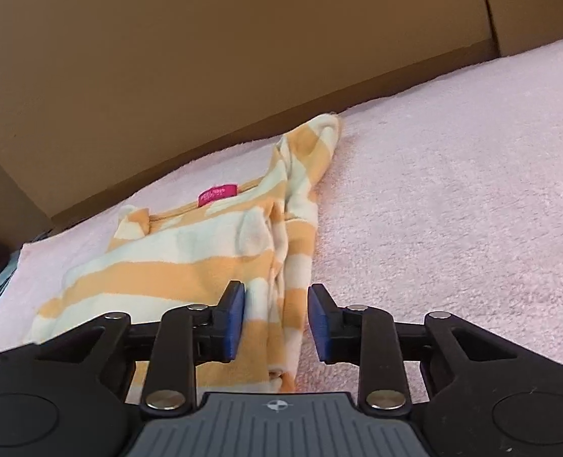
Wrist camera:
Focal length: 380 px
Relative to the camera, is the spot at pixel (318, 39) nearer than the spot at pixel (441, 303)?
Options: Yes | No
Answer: No
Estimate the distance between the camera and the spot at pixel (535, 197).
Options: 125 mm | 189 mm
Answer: 189 mm
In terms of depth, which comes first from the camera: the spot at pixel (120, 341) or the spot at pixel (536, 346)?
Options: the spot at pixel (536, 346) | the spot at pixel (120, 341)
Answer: the spot at pixel (120, 341)
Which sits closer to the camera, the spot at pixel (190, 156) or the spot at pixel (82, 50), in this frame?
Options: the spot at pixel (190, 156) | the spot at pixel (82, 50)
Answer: the spot at pixel (82, 50)
